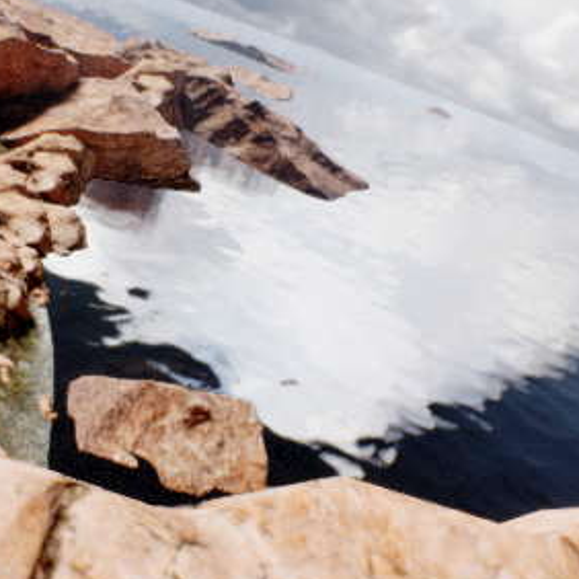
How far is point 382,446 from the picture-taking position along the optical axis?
5362 centimetres

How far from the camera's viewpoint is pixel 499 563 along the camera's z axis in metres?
13.7

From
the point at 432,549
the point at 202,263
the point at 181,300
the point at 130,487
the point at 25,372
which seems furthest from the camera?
the point at 202,263

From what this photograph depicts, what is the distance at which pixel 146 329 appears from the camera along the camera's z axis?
5336 centimetres

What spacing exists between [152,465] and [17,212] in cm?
2784

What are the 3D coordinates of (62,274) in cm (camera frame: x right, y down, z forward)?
(-2002, -131, 5511)

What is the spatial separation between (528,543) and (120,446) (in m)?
30.4

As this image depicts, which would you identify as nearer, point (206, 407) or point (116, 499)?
point (116, 499)

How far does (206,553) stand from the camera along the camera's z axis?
1049 centimetres

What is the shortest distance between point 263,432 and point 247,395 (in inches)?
159

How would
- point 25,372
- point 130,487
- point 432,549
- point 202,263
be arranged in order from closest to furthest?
point 432,549
point 130,487
point 25,372
point 202,263

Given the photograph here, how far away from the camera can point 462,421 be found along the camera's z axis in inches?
2470

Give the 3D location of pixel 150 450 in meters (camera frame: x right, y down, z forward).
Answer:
(-8.92, 10.02, 41.25)

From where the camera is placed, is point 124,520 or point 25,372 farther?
point 25,372

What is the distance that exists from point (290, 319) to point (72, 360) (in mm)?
25754

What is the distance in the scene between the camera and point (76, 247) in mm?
59538

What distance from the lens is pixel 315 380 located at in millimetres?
57884

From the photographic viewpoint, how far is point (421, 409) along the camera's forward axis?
6150 cm

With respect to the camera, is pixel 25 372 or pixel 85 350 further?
pixel 85 350

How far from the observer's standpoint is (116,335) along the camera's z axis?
166ft

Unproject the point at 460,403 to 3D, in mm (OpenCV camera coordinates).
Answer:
(15072, 10244, 65814)

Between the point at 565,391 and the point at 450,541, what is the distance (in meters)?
70.6

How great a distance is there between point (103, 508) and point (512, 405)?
65.3 meters
